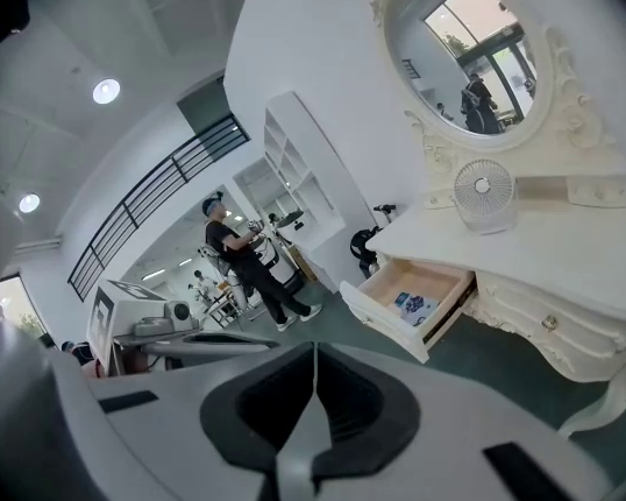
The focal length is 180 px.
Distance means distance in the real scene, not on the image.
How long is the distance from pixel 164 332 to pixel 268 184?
14.322 feet

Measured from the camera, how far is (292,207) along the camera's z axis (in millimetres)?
4220

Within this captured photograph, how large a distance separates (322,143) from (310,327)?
1756mm

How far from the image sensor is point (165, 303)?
0.490 feet

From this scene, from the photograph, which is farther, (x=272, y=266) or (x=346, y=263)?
(x=272, y=266)

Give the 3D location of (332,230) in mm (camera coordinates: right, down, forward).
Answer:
(165, -177, 1509)

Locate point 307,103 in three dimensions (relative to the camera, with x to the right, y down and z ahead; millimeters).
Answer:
(-47, -1113, 1123)

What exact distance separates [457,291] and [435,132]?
591mm

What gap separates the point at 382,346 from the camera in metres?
1.09

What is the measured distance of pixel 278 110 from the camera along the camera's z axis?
3.808ft

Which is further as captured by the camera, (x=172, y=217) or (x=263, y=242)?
(x=172, y=217)

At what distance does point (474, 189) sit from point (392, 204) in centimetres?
79.1

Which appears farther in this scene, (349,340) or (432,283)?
(349,340)

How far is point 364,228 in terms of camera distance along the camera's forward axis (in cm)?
140.0

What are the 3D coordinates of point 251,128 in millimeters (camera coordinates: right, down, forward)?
(-1090, -2166, 2731)

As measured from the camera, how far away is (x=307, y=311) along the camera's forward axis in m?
1.93

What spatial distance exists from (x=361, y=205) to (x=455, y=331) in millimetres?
1113

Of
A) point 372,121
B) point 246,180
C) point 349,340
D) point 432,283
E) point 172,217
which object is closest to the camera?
point 432,283

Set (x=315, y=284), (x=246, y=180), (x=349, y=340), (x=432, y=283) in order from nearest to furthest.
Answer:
1. (x=432, y=283)
2. (x=349, y=340)
3. (x=315, y=284)
4. (x=246, y=180)

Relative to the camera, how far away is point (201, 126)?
3202 millimetres

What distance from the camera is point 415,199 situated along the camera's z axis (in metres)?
0.85

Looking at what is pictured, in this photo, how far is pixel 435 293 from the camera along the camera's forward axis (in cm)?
46.7

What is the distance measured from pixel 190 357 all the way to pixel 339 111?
1269mm
